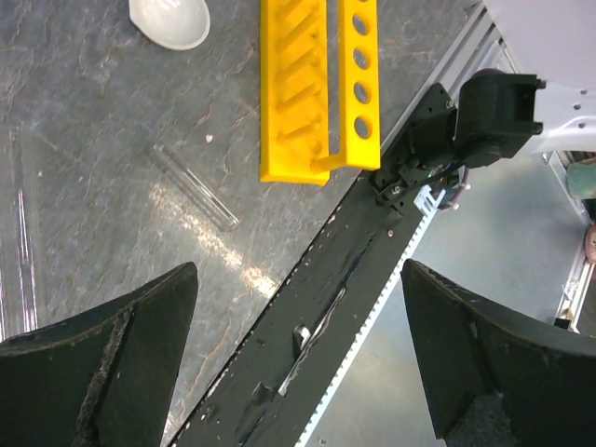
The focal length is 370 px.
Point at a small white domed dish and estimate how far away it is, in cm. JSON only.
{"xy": [177, 23], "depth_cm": 31.5}
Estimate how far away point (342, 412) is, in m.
0.406
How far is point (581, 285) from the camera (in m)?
0.742
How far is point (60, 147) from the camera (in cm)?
27.7
